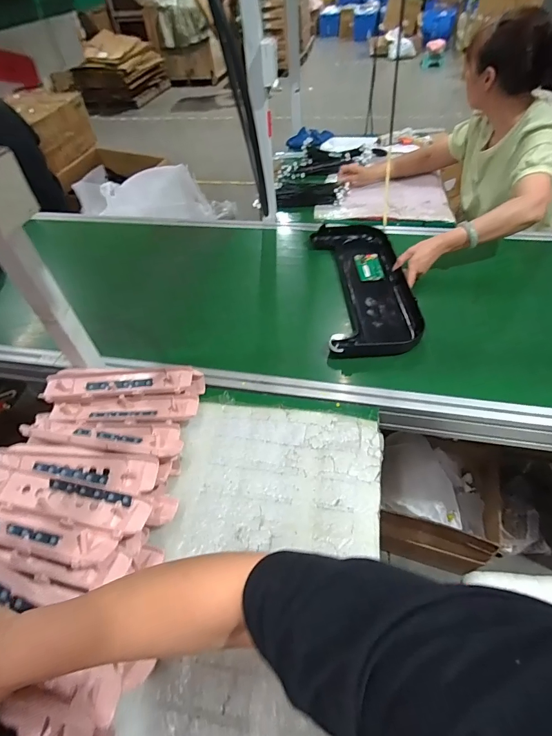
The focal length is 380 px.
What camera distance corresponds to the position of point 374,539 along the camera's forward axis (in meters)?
0.56

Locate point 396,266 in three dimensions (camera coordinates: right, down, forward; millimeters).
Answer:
(303, -256, 955)

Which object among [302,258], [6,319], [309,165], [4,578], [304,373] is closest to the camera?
[4,578]

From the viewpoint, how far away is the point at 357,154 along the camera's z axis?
4.665 feet

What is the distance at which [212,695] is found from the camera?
0.46 metres

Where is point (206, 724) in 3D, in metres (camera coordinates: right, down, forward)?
(-0.081, 0.412, 0.438)

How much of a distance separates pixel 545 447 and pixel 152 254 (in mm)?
1246

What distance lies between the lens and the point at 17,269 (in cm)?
56.6

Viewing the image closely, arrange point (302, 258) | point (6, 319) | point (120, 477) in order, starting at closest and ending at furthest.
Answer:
point (120, 477)
point (302, 258)
point (6, 319)

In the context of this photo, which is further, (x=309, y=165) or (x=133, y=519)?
(x=309, y=165)

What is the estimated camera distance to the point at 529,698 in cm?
13.2

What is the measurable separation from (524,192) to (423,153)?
49.2cm

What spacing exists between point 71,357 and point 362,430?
550 millimetres

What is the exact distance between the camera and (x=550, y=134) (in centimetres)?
93.1

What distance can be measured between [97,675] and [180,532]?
206 mm

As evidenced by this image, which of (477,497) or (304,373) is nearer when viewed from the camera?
(304,373)

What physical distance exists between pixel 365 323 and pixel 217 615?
708 mm

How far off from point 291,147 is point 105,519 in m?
1.60

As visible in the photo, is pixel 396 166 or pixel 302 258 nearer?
pixel 302 258

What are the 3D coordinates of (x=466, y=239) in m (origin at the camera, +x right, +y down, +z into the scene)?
(0.449, -0.303, 0.893)

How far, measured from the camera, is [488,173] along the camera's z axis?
113.0 centimetres

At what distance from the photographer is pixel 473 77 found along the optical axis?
1.01 meters

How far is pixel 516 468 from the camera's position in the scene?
4.361 feet
